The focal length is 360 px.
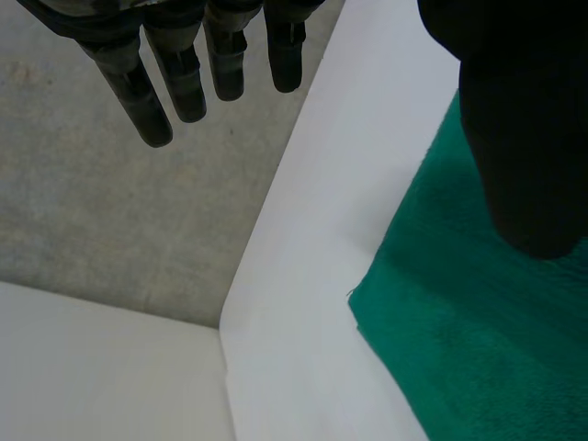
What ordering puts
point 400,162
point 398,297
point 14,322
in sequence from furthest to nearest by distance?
point 14,322 → point 400,162 → point 398,297

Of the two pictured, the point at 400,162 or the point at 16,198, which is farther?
the point at 16,198

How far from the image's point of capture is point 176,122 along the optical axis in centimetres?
59.4

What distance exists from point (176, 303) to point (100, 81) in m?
0.396

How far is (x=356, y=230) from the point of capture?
0.340 m

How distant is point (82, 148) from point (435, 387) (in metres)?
0.586

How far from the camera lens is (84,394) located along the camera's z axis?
1.396 feet

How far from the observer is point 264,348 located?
0.450m

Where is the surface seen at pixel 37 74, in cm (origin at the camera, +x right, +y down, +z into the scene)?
(-37.6, -21.7, 52.2)

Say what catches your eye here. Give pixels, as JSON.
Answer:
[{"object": "towel", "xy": [459, 359]}]

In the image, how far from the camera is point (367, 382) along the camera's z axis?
26.3cm

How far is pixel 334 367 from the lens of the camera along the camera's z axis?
0.997 feet

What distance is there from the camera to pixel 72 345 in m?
0.496

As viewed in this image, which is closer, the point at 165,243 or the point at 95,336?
the point at 95,336

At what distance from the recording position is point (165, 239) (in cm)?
63.8

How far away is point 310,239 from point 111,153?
0.371m

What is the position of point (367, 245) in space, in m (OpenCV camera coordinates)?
(0.063, 0.020, 0.317)

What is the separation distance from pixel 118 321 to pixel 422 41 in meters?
0.588
